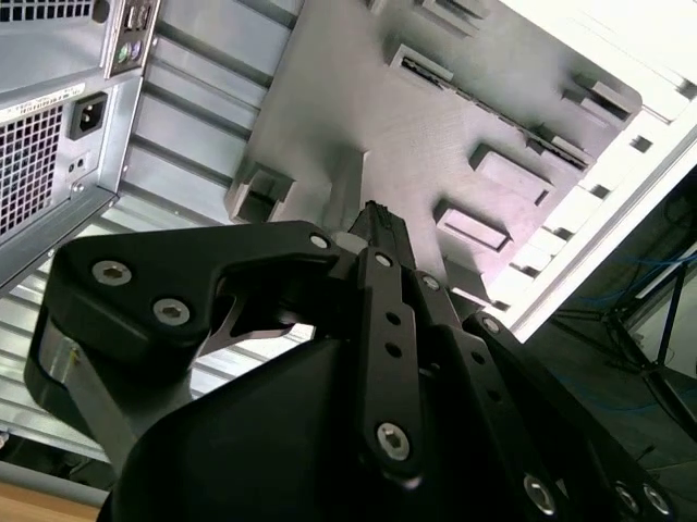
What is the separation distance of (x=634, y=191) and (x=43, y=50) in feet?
1.18

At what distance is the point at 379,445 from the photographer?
0.209ft

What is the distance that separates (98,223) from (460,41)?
29.7 cm

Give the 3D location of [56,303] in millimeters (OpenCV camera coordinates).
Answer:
(-51, 8, 74)

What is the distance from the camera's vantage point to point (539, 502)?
65mm

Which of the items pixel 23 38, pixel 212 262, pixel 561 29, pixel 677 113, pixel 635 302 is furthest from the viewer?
pixel 635 302

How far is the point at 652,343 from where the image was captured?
128.2cm

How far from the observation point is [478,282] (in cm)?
33.1

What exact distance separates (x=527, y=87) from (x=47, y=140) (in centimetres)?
28.3

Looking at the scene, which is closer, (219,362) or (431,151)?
(431,151)

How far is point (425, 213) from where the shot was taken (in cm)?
31.8

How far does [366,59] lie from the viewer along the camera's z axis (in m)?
0.27

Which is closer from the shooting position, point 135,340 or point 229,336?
point 135,340

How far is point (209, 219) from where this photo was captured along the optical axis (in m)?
0.34

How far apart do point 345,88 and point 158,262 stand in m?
0.22

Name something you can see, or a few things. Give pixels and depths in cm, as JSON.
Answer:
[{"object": "fixture", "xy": [359, 108], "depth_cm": 28.1}]

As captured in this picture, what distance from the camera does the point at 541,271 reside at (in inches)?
13.77

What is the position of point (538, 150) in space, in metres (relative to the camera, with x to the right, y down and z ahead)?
(0.122, -0.068, 0.273)
